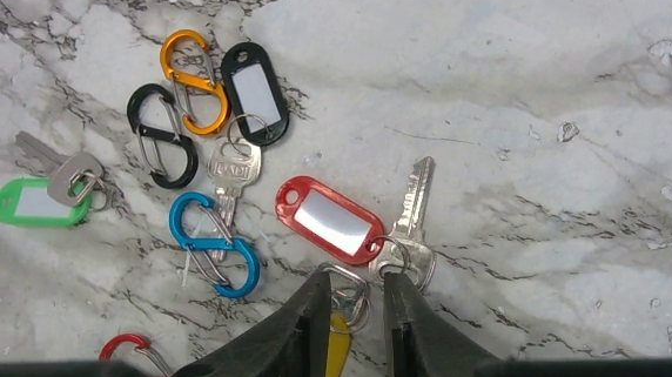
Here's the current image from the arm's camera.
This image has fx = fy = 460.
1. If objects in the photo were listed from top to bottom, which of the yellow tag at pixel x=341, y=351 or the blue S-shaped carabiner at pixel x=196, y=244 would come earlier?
The blue S-shaped carabiner
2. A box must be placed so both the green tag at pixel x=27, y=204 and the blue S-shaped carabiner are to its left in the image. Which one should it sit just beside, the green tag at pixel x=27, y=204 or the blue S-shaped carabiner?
The blue S-shaped carabiner
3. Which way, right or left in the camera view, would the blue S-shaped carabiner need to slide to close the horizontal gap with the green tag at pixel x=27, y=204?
Left
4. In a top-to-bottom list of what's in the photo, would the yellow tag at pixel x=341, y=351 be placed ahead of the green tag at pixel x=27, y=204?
No
